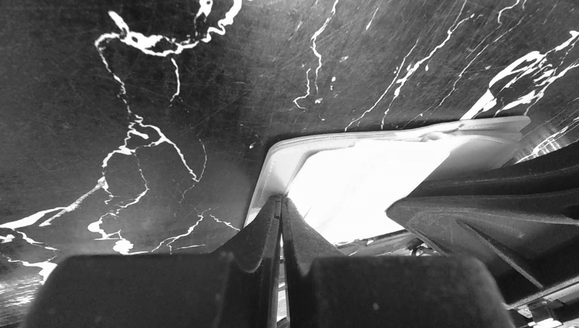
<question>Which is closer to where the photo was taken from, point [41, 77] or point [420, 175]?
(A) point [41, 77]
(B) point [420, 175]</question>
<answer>A</answer>
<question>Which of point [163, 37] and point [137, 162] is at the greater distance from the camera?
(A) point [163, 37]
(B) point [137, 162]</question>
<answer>B</answer>
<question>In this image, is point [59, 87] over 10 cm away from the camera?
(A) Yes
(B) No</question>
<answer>B</answer>
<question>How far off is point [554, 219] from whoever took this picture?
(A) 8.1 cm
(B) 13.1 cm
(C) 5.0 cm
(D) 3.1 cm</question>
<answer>B</answer>
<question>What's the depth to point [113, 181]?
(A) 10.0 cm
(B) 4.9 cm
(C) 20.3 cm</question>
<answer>A</answer>
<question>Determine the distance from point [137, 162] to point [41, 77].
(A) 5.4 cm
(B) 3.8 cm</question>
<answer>B</answer>
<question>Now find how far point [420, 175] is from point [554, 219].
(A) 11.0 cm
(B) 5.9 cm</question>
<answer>B</answer>
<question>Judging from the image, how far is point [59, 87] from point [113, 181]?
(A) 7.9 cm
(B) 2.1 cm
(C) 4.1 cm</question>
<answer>C</answer>
